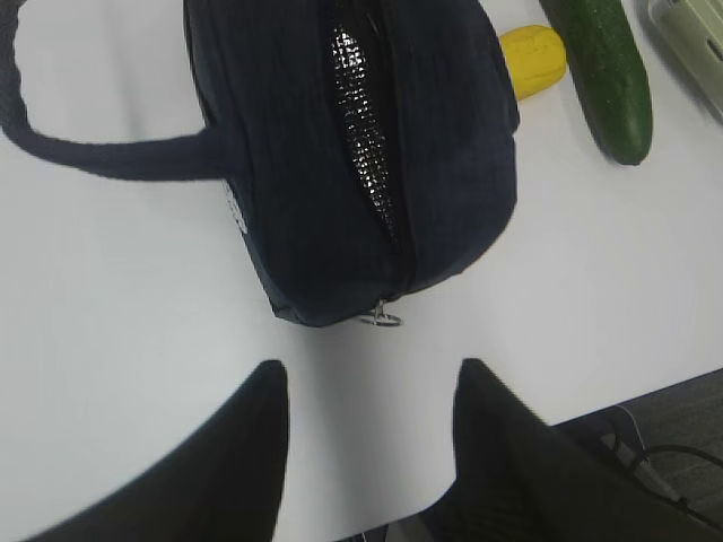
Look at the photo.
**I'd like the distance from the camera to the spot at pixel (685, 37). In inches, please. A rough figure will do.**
From the look of it, the spot at pixel (685, 37) is 17 in from the camera.

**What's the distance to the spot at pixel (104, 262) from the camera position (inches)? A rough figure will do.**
Relative to the camera, the spot at pixel (104, 262) sits at a depth of 15 in.

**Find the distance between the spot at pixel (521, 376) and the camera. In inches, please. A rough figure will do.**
In this image, the depth of the spot at pixel (521, 376) is roughly 16 in.

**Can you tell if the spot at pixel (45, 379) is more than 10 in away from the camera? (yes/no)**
Yes.

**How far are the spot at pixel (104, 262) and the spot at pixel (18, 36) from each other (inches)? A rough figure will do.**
The straight-line distance between the spot at pixel (104, 262) and the spot at pixel (18, 36) is 7 in.

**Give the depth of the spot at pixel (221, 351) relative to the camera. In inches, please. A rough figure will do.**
The spot at pixel (221, 351) lies at roughly 15 in from the camera.

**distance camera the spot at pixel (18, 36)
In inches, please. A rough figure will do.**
The camera is separated from the spot at pixel (18, 36) by 15 in.

